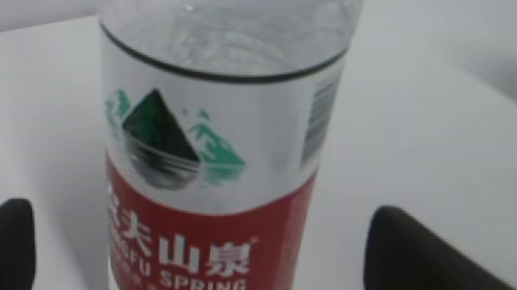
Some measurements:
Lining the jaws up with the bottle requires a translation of 0.003 m to the right and 0.008 m down.
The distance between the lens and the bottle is 0.127 m.
